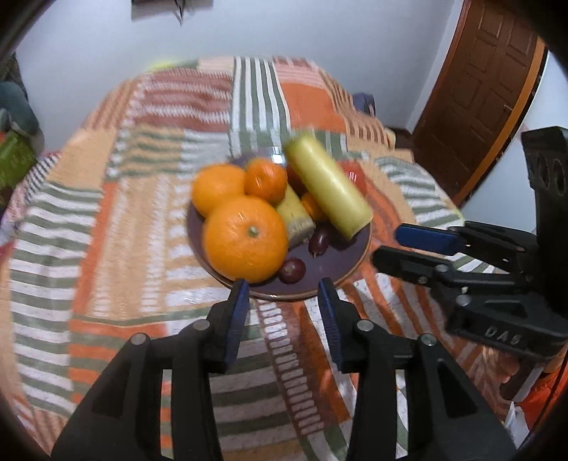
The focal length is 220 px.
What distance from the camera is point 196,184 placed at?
184 mm

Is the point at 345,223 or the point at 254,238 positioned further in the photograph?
the point at 345,223

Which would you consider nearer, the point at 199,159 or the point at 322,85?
the point at 199,159

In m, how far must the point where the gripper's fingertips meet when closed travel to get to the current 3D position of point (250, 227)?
0.045

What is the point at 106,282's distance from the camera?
154 millimetres

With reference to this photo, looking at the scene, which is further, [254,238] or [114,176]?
[114,176]

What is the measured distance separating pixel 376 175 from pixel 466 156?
1.755 m

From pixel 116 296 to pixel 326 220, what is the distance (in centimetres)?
21.8

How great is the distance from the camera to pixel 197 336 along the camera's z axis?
6.9 centimetres

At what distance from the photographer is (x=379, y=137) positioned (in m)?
0.421

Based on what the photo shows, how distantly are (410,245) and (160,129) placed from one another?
0.355m

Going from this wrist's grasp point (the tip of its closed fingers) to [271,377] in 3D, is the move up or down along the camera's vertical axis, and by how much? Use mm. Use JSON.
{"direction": "down", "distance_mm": 71}

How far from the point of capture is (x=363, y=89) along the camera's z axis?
1289 mm

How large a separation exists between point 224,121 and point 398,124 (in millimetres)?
2005

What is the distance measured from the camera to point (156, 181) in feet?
0.771

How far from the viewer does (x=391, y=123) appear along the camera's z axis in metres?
1.676

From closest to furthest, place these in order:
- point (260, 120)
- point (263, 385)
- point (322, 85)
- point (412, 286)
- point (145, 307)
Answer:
1. point (263, 385)
2. point (145, 307)
3. point (412, 286)
4. point (260, 120)
5. point (322, 85)

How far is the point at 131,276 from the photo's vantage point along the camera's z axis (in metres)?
0.163

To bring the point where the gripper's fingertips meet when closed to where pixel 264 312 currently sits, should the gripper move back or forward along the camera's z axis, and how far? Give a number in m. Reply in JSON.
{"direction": "forward", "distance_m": 0.034}

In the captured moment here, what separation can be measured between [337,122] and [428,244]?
325mm

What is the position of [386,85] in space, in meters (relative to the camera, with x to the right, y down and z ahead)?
(0.795, -1.122, 1.300)

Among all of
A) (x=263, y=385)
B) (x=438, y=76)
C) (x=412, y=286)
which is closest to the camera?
(x=263, y=385)

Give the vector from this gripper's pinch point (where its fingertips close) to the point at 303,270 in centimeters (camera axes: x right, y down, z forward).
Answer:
(1.6, -0.1, 4.7)

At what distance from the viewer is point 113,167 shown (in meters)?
0.230

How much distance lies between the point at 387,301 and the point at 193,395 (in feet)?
0.576

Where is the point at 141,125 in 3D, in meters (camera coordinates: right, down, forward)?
(-0.225, -0.162, 0.259)

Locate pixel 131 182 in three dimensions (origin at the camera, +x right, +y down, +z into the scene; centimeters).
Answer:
(-19.8, -6.0, 22.7)
